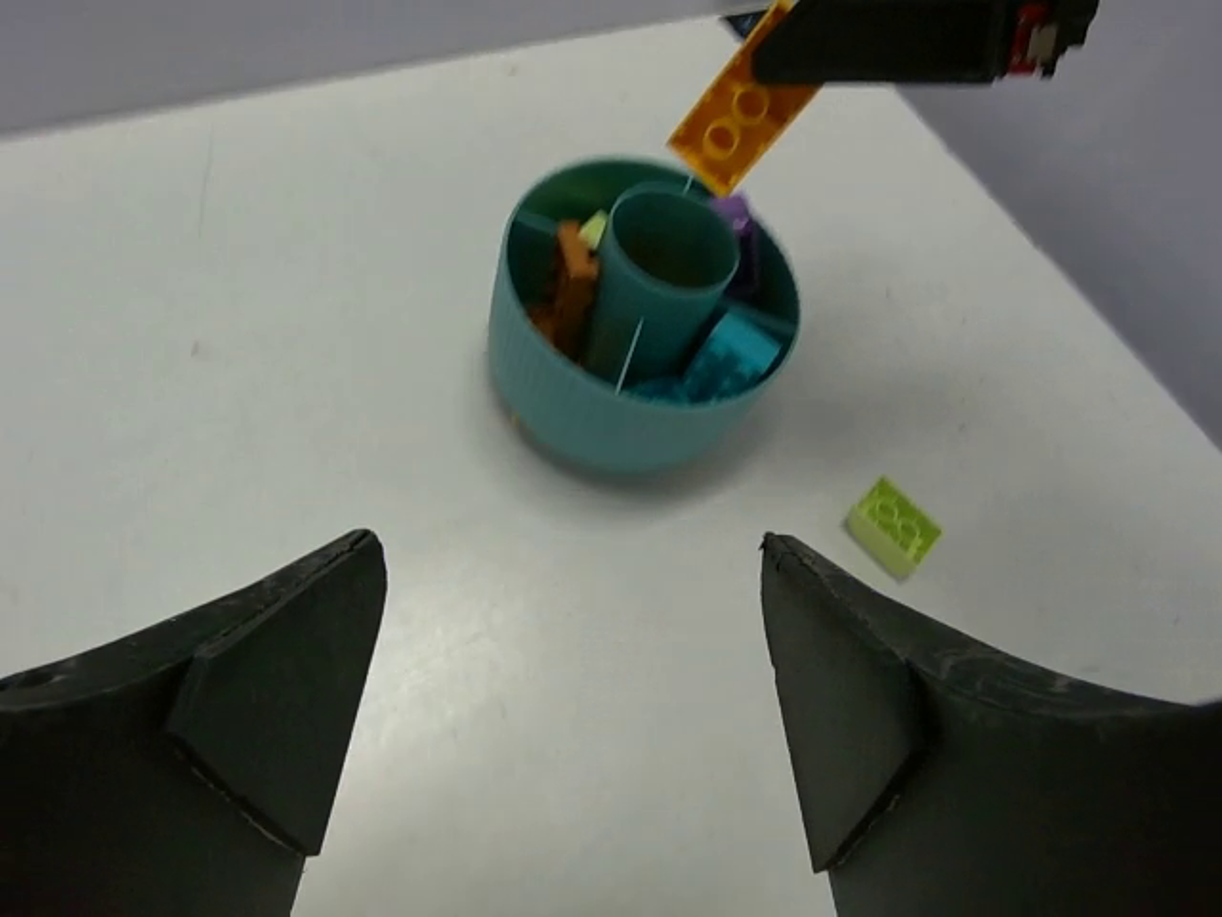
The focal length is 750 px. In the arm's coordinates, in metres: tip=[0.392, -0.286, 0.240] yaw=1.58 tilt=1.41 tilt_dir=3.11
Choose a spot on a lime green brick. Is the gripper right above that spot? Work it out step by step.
Lime green brick: pixel (888, 524)
Where the gripper would land: (462, 737)
Error right in the picture ≈ 0.222 m
Error up in the picture ≈ 0.121 m
Picture right, in the arm's axes = (cos(yaw), sin(yaw)) = (cos(1.58), sin(1.58)) = (-0.009, 1.000)
Picture up, in the arm's axes = (-sin(yaw), cos(yaw)) = (-1.000, -0.009)
Move = error right * picture right + error up * picture up = 0.222 * (-0.009, 1.000) + 0.121 * (-1.000, -0.009) = (-0.123, 0.221) m
Target = tip + move = (0.392, -0.286) + (-0.123, 0.221) = (0.269, -0.065) m
Distance to move = sqrt((-0.123)^2 + 0.221^2) = 0.253 m
Lined up (within 0.02 m)? 0.253 >= 0.02, so no
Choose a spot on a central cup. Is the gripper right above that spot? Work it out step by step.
Central cup: pixel (669, 253)
Where the gripper would land: (462, 737)
Error right in the picture ≈ 0.071 m
Error up in the picture ≈ 0.216 m
Picture right, in the arm's axes = (cos(yaw), sin(yaw)) = (cos(1.58), sin(1.58)) = (-0.009, 1.000)
Picture up, in the arm's axes = (-sin(yaw), cos(yaw)) = (-1.000, -0.009)
Move = error right * picture right + error up * picture up = 0.071 * (-0.009, 1.000) + 0.216 * (-1.000, -0.009) = (-0.217, 0.069) m
Target = tip + move = (0.392, -0.286) + (-0.217, 0.069) = (0.175, -0.217) m
Distance to move = sqrt((-0.217)^2 + 0.069^2) = 0.228 m
Lined up (within 0.02 m)? 0.228 >= 0.02, so no
